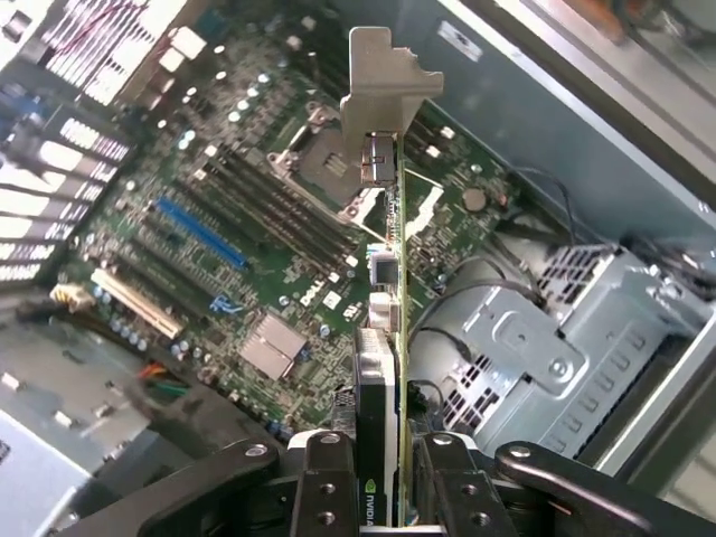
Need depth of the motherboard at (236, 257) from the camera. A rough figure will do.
Its depth is about 15 inches.
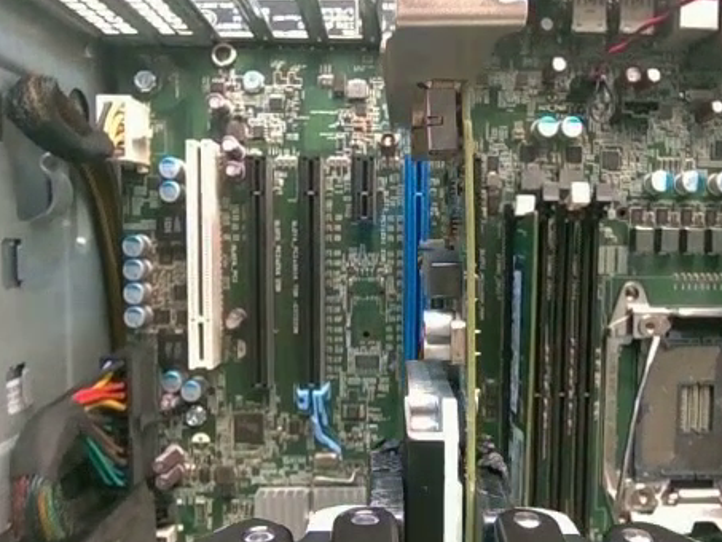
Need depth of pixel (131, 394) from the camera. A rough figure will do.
Its depth is about 9 inches.
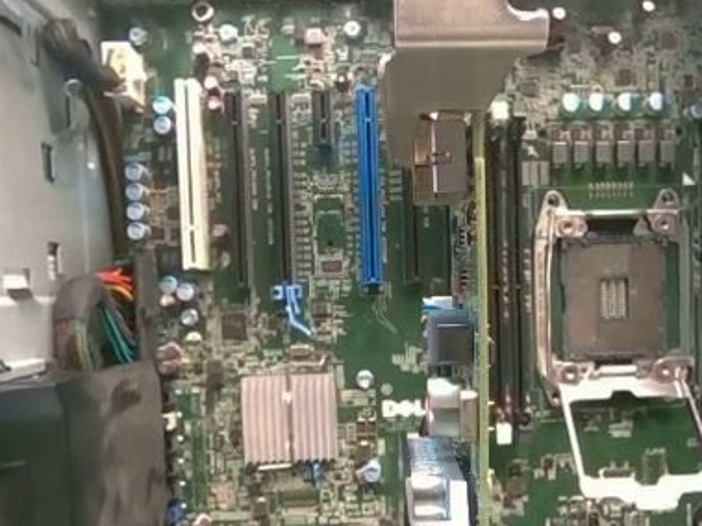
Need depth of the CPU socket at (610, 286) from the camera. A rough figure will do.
Its depth is about 14 inches.
